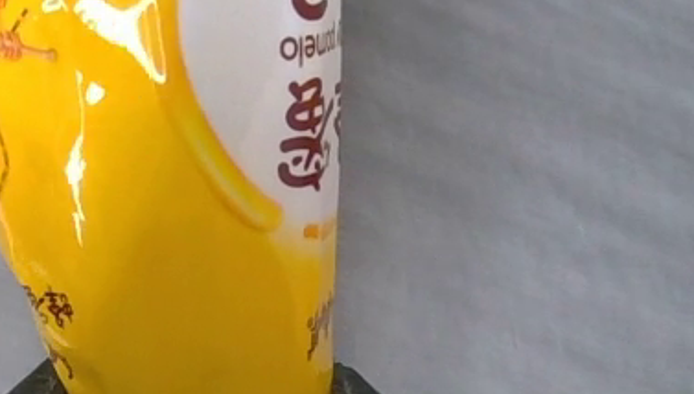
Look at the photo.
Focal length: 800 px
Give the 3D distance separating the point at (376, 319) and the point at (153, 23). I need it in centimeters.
About 9.9 centimetres

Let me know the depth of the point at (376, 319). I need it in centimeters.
About 17.5 centimetres

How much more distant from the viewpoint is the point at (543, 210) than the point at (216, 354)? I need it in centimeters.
About 7.1 centimetres

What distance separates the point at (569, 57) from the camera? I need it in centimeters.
About 17.4 centimetres

